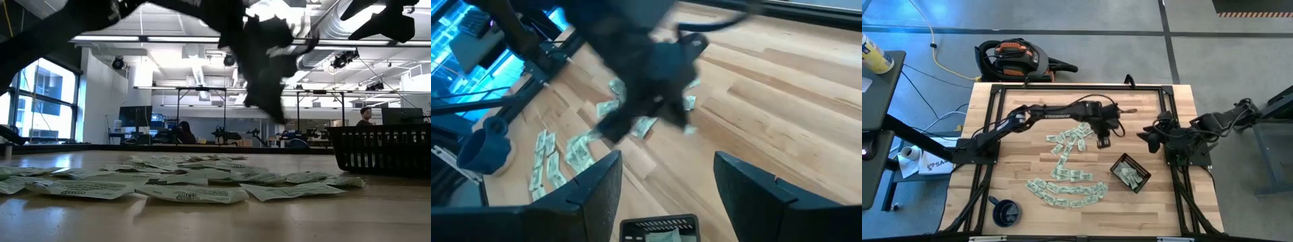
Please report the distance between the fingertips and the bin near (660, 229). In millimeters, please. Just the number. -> 243
